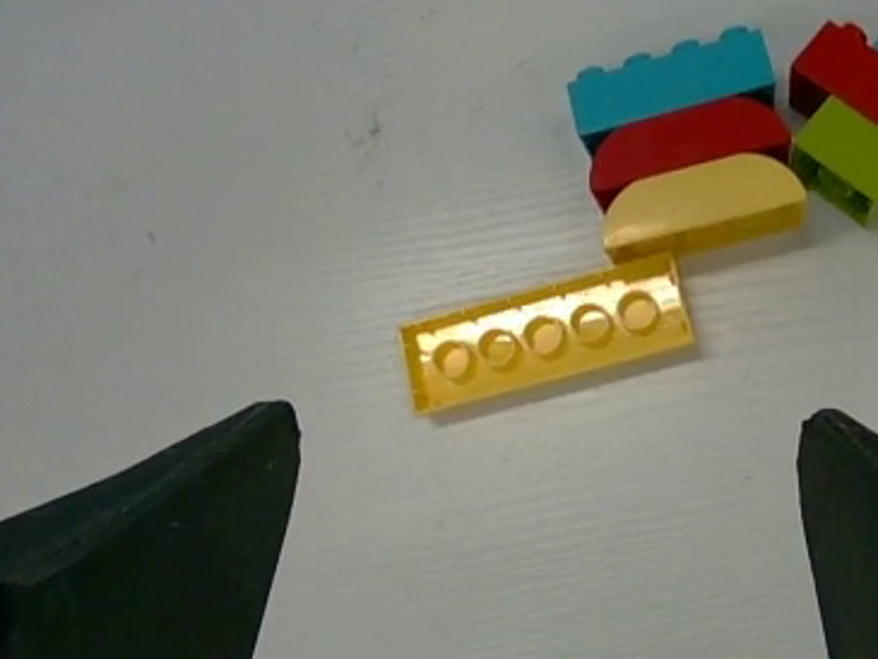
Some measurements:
1. If I put my fingers on the right side of the lime green lego at pixel x=850, y=159, from the camera's view, are they between the lime green lego at pixel x=850, y=159 and the cyan lego at pixel x=645, y=87?
no
2. Imagine showing someone this image flipped left-to-right; which object would they see farther left, the lime green lego at pixel x=850, y=159 or the cyan lego at pixel x=645, y=87?
the lime green lego
